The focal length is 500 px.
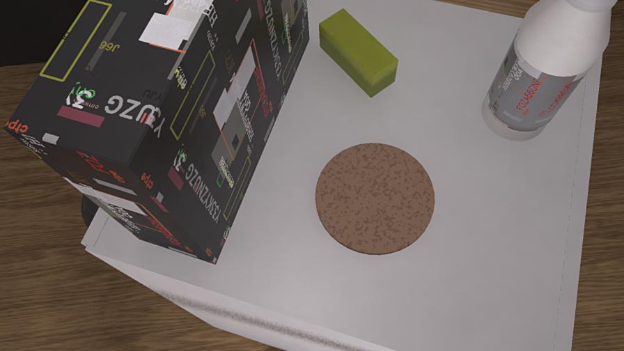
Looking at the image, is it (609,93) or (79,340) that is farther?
(609,93)

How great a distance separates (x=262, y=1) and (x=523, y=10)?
1.243 feet

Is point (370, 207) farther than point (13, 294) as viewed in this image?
No

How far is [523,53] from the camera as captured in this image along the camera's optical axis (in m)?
0.31

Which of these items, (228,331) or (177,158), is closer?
(177,158)

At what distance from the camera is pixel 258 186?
37.5cm

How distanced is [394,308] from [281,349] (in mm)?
424

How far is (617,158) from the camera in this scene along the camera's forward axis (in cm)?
81.9

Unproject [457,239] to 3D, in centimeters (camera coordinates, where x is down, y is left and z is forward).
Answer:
(4.5, -10.3, 35.2)

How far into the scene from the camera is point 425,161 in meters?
0.38

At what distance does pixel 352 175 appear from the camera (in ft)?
1.22

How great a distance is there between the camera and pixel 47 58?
0.94 metres

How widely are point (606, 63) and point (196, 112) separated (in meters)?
0.89

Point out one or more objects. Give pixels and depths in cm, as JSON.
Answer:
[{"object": "block", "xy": [358, 52], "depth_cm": 38.5}, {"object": "box", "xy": [165, 110], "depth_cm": 22.0}, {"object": "coaster", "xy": [375, 198], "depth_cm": 36.3}]

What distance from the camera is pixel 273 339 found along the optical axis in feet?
1.93

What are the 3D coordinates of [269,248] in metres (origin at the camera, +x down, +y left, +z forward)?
(0.052, 0.031, 0.355)

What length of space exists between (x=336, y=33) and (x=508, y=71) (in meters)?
0.14

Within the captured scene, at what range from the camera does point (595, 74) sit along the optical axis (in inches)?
15.82
